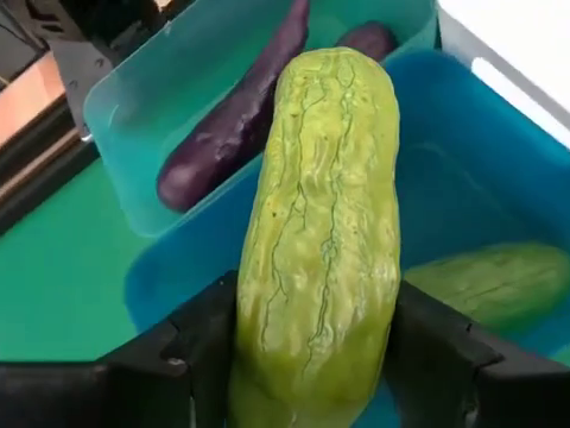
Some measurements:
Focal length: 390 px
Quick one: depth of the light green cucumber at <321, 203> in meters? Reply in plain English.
That's 0.086 meters.

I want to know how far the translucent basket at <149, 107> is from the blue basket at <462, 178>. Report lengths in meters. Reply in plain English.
Approximately 0.207 meters.

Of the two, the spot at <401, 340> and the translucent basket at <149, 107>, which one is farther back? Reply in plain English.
The translucent basket at <149, 107>, I'd say.

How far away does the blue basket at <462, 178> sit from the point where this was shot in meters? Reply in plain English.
Depth: 0.215 meters.

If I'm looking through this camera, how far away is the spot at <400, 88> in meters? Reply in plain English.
That's 0.205 meters.

